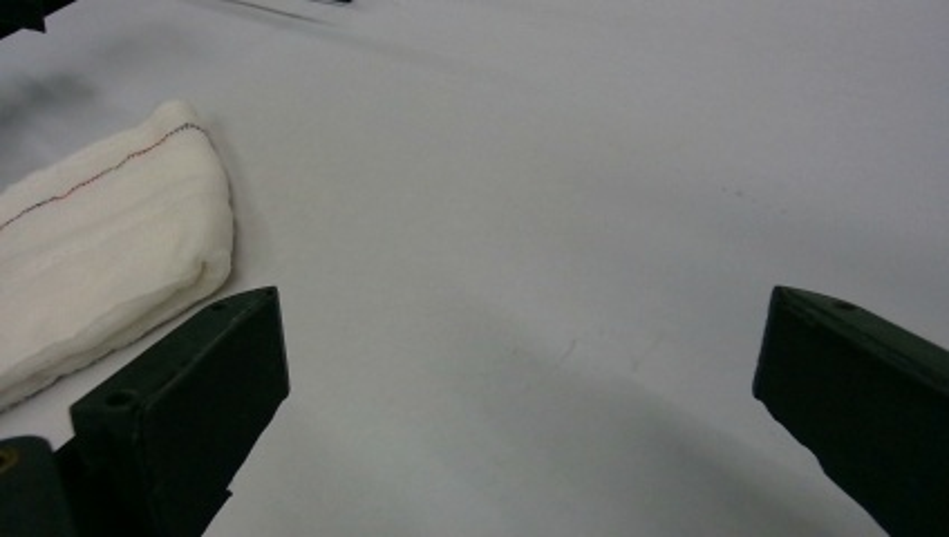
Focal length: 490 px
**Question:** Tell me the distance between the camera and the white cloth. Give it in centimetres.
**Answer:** 19.9 centimetres

